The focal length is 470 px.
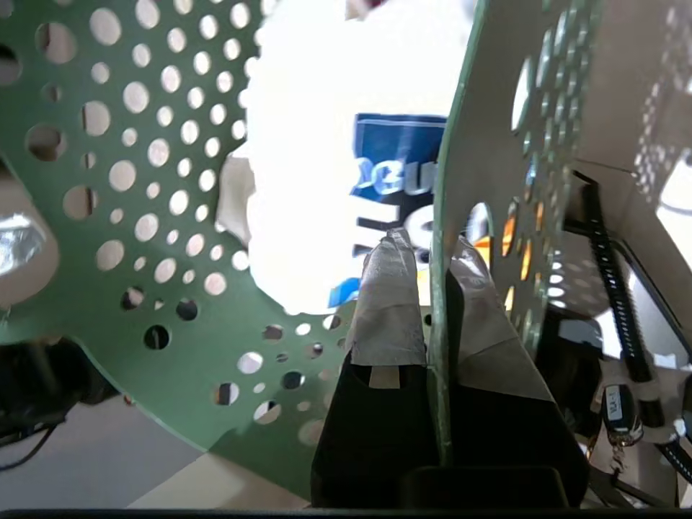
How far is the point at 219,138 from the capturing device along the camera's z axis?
0.257 meters

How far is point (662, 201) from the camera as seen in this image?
2.111 ft

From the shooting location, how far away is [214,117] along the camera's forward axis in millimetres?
251

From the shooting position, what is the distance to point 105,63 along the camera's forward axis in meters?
0.203

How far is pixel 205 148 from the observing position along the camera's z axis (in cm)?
25.1

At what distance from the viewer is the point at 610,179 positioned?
0.678 m

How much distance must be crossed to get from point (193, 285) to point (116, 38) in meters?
0.120

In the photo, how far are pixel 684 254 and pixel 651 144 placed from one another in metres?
0.166

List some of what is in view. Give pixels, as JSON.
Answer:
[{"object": "printed garment", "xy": [336, 145]}, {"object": "hanging key fob", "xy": [614, 415]}]

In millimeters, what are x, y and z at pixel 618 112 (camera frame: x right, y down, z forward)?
(401, -216, 654)

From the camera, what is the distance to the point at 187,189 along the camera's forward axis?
0.813ft

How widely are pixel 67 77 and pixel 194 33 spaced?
63 millimetres

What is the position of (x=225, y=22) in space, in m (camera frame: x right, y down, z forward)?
(-0.060, -0.118, 0.238)

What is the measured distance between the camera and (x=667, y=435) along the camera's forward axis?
47.3cm
